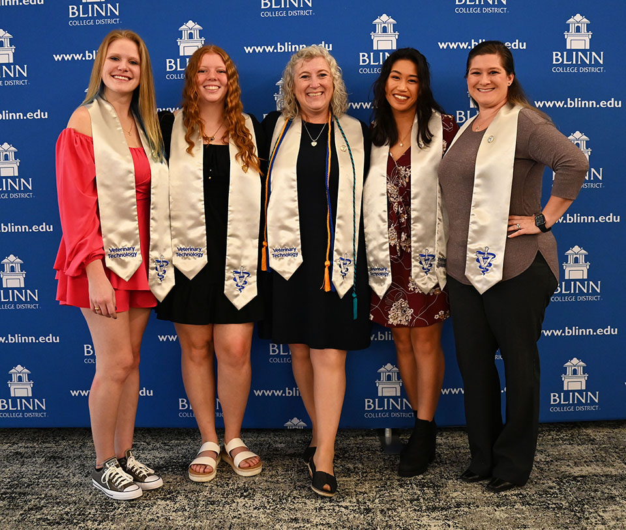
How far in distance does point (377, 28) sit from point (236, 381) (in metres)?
1.71

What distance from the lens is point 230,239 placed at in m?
2.18

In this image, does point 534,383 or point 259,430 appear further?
point 259,430

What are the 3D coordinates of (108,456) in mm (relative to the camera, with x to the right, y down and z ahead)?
(-784, 734, 2125)

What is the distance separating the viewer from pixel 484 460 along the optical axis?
2.15 metres

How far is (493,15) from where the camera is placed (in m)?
2.55

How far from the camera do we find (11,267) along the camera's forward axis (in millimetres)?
2721

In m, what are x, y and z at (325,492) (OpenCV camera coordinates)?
(0.04, 0.85, 2.07)

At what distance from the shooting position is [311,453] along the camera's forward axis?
235 cm

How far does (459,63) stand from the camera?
2564 mm

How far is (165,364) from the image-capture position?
276 cm

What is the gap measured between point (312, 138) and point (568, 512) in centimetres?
166

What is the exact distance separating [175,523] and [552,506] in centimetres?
134

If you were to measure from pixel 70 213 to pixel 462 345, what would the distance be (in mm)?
1503

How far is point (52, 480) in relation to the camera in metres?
2.26

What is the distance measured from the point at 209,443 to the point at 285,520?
1.74 feet

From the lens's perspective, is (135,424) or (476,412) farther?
(135,424)

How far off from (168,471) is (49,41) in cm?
204

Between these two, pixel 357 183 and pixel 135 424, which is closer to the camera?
pixel 357 183

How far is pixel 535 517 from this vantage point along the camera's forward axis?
6.27 feet

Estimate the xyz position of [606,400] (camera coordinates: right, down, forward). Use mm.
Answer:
(1447, 670, 2730)
